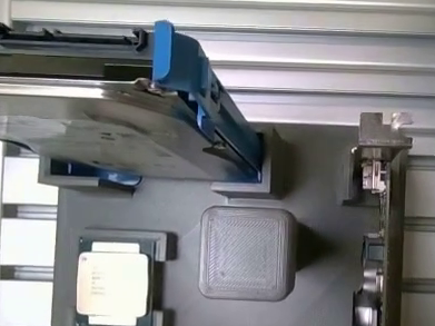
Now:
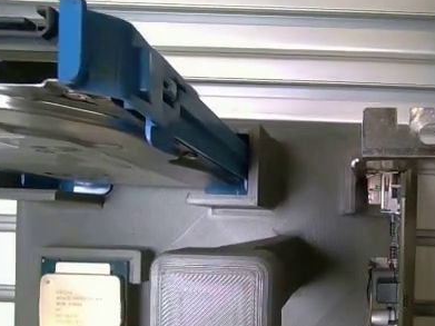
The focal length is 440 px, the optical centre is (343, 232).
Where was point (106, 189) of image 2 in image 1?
[136, 181]
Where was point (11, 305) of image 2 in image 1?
[49, 284]
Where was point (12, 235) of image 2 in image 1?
[52, 222]
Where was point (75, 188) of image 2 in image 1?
[111, 179]
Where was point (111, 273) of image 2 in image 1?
[140, 251]
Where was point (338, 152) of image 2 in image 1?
[337, 151]
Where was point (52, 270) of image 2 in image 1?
[89, 249]
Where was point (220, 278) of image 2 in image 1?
[253, 221]
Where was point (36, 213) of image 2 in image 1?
[75, 200]
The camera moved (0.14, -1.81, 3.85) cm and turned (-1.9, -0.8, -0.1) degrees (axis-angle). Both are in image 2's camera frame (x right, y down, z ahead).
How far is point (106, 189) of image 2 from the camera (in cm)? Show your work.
In image 1: (136, 181)
Lens distortion: small
With the camera's turn undone = (136, 181) rotated by (1.9, 0.8, 0.1) degrees = (143, 166)
Disparity in x = 143 - 106 = 37 px
Pixels from centre = 143 - 343 = -200 px
Depth = (focal length * move right - pixels from centre * move ahead) / disparity = (440 * 0.14 - (-200) * 3.85) / 37 = (61.6 - (-770)) / 37 = 831.6 / 37 = 22.5 cm
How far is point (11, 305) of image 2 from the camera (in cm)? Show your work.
In image 1: (49, 284)
Lens distortion: too large to triangulate
Depth ≈ 24.4 cm
